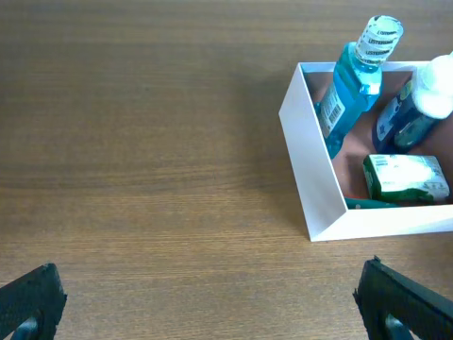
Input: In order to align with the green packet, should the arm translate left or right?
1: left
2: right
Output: 2
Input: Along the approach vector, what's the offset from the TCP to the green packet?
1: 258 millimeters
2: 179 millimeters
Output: 1
